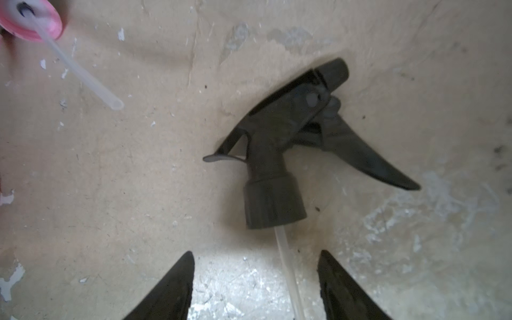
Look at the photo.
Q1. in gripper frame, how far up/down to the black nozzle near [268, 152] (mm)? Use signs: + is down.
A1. -48

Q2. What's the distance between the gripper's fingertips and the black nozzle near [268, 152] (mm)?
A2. 55

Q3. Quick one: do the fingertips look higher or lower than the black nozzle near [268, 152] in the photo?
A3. lower

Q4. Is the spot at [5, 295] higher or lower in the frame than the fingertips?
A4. lower

